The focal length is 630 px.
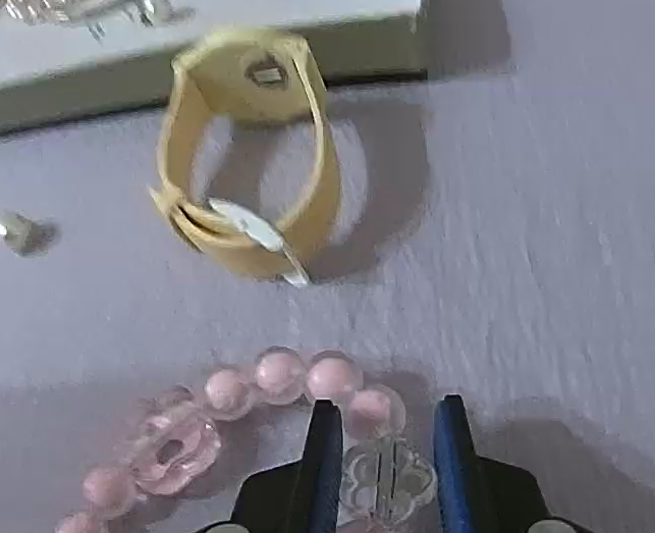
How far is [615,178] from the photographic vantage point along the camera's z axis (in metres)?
0.173

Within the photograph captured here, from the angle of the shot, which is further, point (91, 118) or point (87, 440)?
point (91, 118)

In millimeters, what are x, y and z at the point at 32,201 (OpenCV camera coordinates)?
(-110, -24, 214)

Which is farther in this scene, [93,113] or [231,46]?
[93,113]

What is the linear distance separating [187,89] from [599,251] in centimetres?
13.4

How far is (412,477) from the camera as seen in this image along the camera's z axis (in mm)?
122

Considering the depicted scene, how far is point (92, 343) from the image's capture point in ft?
0.552

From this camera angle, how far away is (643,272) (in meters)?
0.151

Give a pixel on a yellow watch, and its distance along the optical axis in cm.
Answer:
(247,150), 20.7 cm

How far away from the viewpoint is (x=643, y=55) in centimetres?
21.0

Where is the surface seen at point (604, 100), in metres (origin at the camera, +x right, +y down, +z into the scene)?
(0.094, -0.058, 0.196)

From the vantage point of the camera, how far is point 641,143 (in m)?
0.181

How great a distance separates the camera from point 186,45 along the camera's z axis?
0.205 meters

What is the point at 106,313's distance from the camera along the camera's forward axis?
0.572ft

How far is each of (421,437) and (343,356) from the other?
0.091 ft

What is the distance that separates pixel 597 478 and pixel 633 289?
0.053m

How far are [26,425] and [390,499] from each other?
10.2 centimetres

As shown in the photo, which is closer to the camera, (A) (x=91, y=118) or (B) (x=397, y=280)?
(B) (x=397, y=280)

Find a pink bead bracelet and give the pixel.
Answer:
[226,405]
